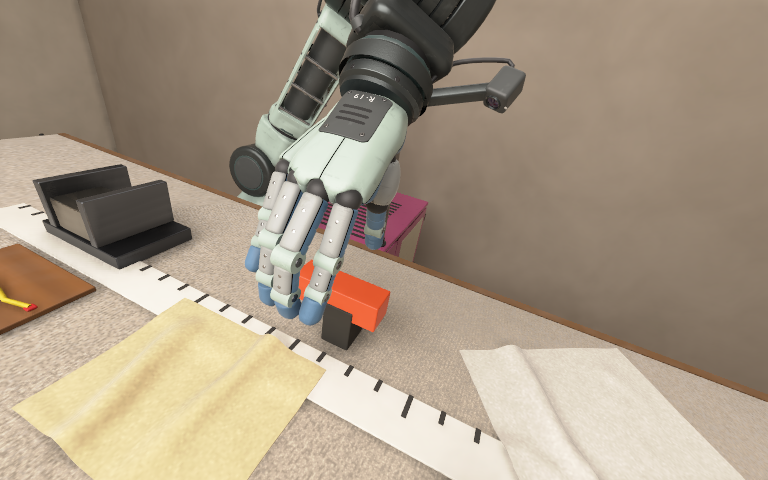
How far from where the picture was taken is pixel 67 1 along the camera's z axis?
195.2cm

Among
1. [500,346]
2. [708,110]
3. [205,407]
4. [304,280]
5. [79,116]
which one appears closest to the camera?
[205,407]

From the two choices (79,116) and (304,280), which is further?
(79,116)

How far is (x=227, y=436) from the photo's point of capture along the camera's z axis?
29.4 centimetres

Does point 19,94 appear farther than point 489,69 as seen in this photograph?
Yes

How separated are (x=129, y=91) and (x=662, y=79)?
9.737 ft

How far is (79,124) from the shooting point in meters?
2.203

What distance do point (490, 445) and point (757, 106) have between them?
145.3 cm

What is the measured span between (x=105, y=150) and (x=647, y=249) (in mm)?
1939

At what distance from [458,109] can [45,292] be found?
1388mm

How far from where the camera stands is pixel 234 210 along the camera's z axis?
0.678 meters

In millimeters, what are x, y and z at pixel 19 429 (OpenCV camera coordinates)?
(-323, 168, 274)

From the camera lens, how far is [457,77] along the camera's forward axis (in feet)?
4.310

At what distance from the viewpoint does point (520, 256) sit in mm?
1517

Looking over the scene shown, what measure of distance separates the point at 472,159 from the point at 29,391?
1448mm

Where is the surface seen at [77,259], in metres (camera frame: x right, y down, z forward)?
(-0.460, 0.029, 0.463)

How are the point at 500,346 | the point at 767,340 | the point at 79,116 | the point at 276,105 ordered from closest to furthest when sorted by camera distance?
the point at 500,346 < the point at 276,105 < the point at 767,340 < the point at 79,116

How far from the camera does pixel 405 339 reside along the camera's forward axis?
437 millimetres

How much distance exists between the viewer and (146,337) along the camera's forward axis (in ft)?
1.221

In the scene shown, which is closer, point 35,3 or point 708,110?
point 708,110

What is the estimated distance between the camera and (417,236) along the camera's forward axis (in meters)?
1.366

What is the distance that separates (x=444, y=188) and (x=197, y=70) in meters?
1.628

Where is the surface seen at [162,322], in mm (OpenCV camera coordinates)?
(-280, 104, 391)
